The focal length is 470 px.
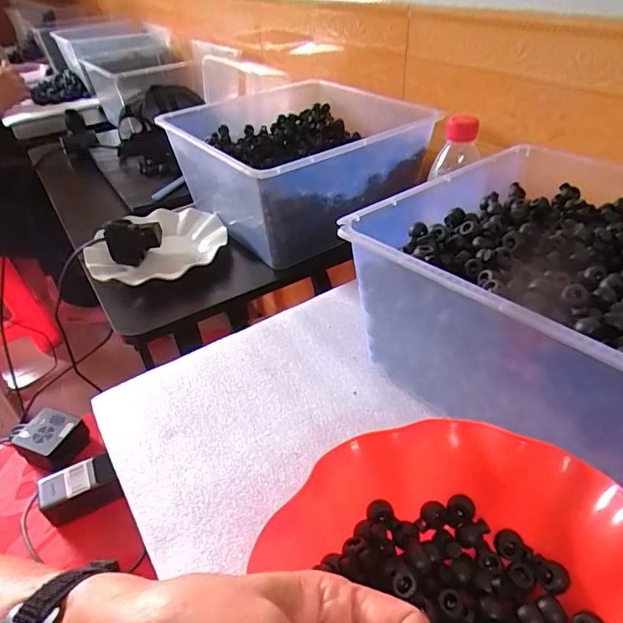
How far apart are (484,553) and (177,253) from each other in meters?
0.508

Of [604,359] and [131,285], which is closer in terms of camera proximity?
[604,359]

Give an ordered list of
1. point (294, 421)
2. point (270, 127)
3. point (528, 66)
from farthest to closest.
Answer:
point (270, 127)
point (528, 66)
point (294, 421)

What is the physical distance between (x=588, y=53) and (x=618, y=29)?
3.7 centimetres

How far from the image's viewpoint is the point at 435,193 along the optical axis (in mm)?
434

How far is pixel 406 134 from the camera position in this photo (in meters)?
0.598

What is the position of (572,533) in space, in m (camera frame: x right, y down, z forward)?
(0.157, 0.134, 0.283)

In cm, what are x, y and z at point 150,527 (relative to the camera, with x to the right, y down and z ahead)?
(-11.8, 15.8, 34.4)

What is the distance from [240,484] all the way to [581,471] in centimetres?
23.4

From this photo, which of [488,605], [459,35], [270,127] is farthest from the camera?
[270,127]

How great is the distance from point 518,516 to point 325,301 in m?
0.301

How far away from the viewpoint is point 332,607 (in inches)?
7.66

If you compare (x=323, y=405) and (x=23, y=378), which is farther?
(x=23, y=378)

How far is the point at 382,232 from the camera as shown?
404 millimetres

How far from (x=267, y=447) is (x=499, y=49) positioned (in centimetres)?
53.2

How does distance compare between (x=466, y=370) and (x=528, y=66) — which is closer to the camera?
(x=466, y=370)

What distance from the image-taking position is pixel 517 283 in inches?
14.47

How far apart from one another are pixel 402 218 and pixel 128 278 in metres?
0.348

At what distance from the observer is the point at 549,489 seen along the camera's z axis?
0.292 metres

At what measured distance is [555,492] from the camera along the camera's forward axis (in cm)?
29.1

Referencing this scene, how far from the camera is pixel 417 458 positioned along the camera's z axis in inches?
12.40

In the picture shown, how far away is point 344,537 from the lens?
29.1 centimetres

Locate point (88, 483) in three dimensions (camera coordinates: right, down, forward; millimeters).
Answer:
(-302, 233, 637)
